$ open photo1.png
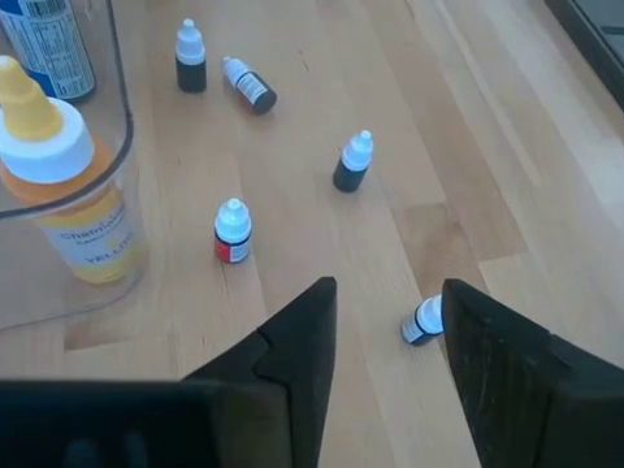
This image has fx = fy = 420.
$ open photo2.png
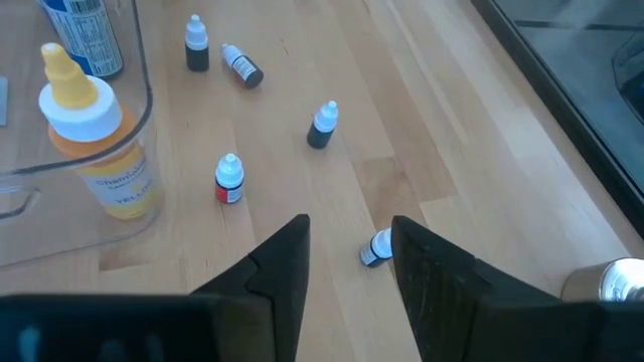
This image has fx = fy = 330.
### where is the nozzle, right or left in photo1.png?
left

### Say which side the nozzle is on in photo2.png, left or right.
left

